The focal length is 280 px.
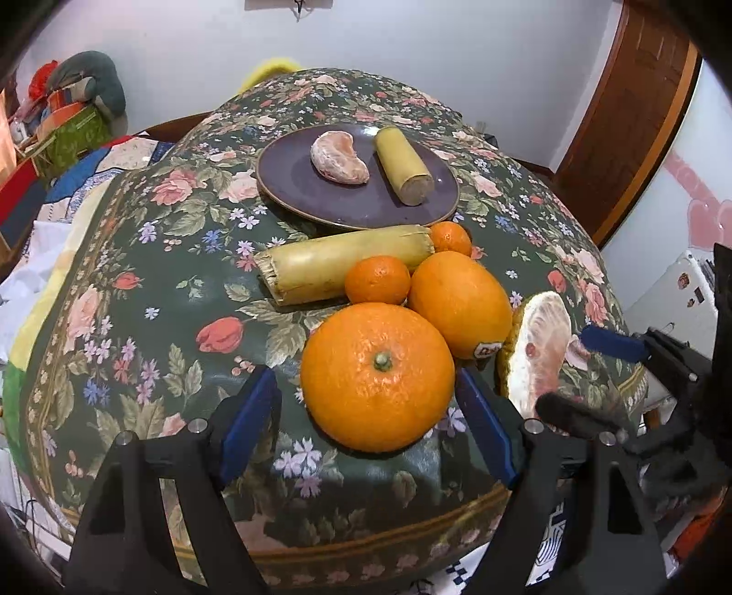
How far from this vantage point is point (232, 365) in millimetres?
131

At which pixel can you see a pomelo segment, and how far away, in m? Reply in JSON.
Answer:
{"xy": [339, 158], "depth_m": 0.234}

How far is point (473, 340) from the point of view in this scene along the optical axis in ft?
0.41

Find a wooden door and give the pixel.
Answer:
(632, 105)

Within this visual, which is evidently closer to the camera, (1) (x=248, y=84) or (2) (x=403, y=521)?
(2) (x=403, y=521)

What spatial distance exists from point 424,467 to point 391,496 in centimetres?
2.2

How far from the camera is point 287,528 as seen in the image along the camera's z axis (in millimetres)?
89

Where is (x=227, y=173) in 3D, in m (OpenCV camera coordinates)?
(-0.132, -0.115, 0.226)

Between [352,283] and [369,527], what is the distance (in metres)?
0.12

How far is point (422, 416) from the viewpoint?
98mm

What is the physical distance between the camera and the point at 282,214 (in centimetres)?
21.0

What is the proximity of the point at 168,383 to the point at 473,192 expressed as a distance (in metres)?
0.31

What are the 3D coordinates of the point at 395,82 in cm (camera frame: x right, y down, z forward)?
(7.2, -53.0, 55.3)

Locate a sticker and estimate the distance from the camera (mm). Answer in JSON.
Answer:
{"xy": [487, 350], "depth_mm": 129}

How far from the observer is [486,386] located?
0.308 feet

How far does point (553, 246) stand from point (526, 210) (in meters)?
0.06

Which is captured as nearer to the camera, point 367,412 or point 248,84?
point 367,412

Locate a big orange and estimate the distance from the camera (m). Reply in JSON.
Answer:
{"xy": [378, 375], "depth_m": 0.097}

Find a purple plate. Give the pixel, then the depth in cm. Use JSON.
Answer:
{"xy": [320, 192], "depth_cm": 23.0}

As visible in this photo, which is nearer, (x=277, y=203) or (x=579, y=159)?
(x=277, y=203)

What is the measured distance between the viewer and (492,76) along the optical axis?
3.874 ft

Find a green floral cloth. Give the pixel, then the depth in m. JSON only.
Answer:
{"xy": [137, 275], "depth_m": 0.147}

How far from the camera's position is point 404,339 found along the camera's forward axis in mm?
107
